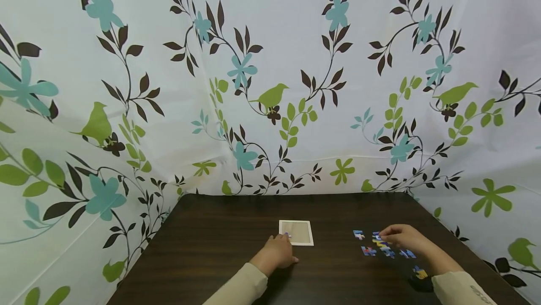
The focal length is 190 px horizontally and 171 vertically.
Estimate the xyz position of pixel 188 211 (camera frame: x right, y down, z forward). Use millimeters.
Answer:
(-329, 257, 757)

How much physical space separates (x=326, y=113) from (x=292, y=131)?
121 millimetres

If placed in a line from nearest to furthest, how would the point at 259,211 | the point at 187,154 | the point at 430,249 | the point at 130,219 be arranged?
1. the point at 430,249
2. the point at 130,219
3. the point at 187,154
4. the point at 259,211

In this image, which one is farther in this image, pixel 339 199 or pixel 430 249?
pixel 339 199

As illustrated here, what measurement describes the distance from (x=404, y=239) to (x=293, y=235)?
307 mm

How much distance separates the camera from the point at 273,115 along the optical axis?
0.584 m

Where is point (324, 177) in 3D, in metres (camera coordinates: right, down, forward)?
(0.200, 0.107, 0.747)

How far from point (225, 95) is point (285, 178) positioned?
15.19 inches

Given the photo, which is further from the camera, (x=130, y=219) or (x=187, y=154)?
(x=187, y=154)

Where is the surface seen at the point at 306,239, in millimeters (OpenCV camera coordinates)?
(108, 309, 622)

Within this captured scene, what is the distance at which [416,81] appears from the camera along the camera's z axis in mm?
583

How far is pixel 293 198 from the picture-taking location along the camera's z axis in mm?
845

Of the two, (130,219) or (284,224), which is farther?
(284,224)

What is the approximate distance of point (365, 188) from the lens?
2.658 ft

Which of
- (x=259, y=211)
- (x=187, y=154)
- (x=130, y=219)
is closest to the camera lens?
(x=130, y=219)

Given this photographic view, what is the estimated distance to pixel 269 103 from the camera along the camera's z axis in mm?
568

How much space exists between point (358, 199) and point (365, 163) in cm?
19.9

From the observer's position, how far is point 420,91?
1.970 feet

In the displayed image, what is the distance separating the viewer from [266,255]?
44.8 centimetres

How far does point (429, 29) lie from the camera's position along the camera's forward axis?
0.512 meters

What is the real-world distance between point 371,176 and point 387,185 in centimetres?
9.7

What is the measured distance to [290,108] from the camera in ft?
1.903

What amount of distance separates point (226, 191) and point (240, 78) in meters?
0.486
